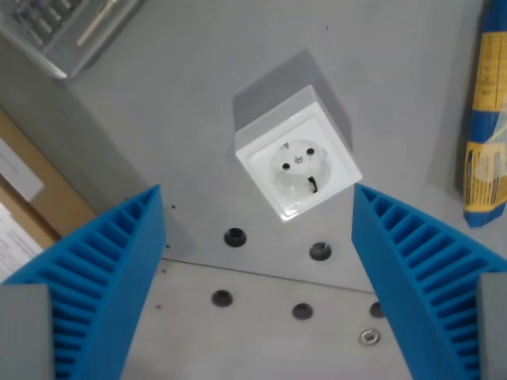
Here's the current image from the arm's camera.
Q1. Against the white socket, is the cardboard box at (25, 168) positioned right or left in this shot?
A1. Left

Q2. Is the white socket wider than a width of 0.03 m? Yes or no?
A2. Yes

